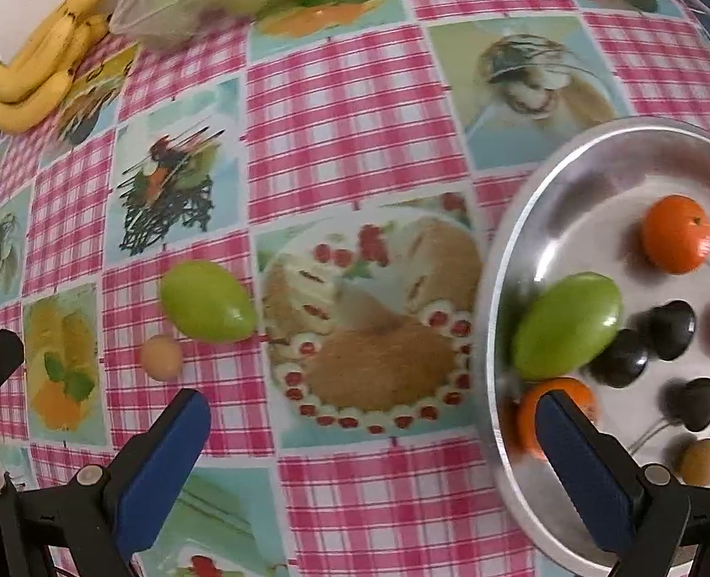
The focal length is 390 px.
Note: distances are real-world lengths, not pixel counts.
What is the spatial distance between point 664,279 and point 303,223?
19.7 cm

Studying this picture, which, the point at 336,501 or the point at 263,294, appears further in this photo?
the point at 263,294

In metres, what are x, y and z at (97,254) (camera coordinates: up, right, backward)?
(0.024, -0.186, -0.234)

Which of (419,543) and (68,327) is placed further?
(68,327)

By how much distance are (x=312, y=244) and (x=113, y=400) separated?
167 mm

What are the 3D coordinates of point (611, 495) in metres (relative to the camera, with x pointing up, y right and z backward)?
(-0.044, 0.054, -0.060)

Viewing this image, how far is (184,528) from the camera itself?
0.183 metres

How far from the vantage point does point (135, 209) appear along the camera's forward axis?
0.233 metres

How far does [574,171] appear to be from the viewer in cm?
15.2

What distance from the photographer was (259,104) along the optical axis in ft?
0.737

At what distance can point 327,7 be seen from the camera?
0.232 metres

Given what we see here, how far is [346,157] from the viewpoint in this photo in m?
0.205

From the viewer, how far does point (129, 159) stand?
9.59 inches

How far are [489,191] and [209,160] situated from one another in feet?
0.556

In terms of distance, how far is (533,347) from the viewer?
0.473 feet

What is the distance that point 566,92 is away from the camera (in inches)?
7.29

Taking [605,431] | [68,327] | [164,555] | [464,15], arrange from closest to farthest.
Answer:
[605,431], [164,555], [464,15], [68,327]

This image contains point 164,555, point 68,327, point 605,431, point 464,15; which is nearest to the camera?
point 605,431

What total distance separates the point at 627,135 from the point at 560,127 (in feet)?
0.153

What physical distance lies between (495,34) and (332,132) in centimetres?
12.9

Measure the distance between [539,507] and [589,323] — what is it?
80mm

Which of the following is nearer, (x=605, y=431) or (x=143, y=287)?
(x=605, y=431)

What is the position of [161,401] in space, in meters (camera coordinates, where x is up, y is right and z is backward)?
(-0.067, -0.115, -0.202)
